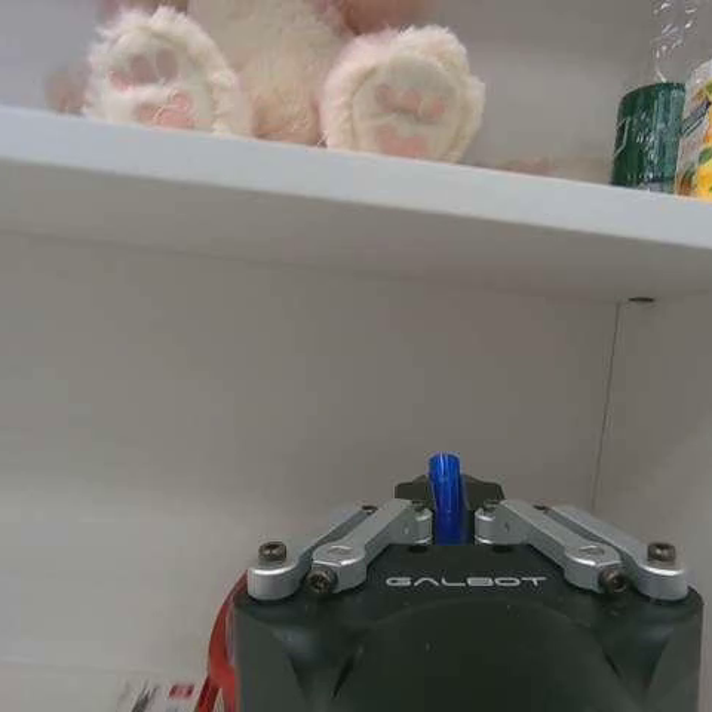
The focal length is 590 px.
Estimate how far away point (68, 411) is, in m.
0.432
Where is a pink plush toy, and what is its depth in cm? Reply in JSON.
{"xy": [284, 70], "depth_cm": 30.5}
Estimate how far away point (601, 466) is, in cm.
45.3
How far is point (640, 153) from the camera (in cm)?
31.2
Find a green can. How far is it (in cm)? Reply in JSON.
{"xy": [650, 110], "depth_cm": 30.7}
